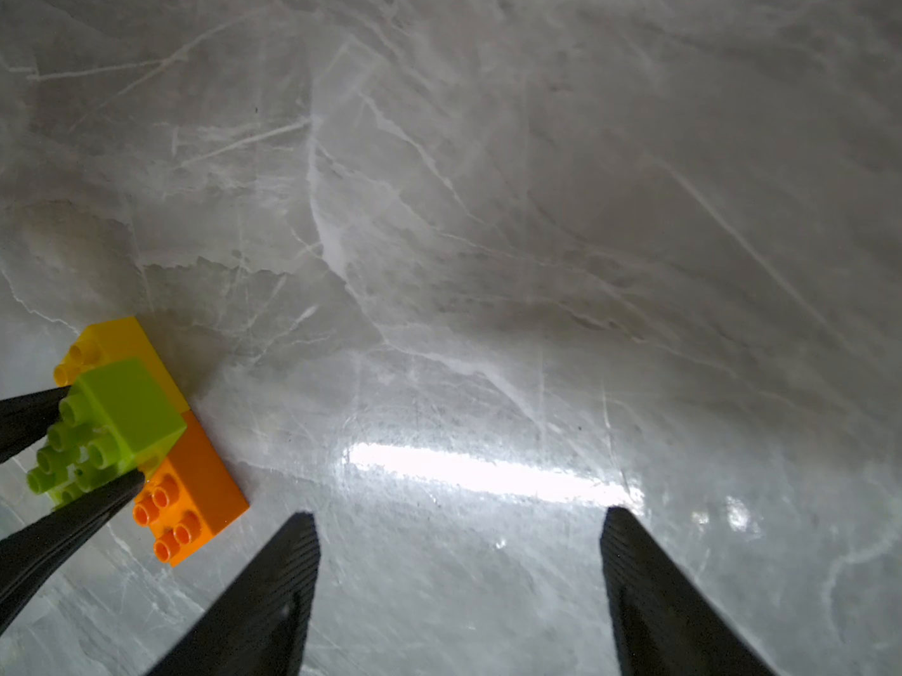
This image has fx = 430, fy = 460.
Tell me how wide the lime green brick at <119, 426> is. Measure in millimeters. 34
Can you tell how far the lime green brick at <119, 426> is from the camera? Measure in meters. 0.138
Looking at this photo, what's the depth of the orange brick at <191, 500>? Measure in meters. 0.169
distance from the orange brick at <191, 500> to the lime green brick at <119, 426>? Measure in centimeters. 4.8
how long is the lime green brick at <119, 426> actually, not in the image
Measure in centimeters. 4.8
